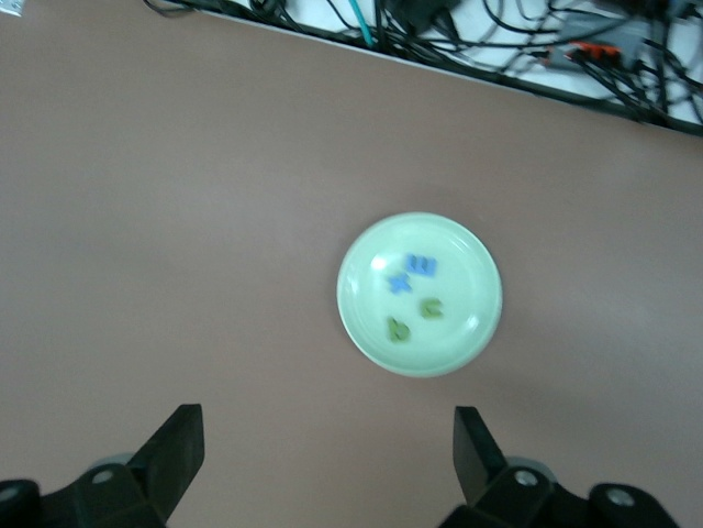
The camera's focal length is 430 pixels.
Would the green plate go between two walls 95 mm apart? No.
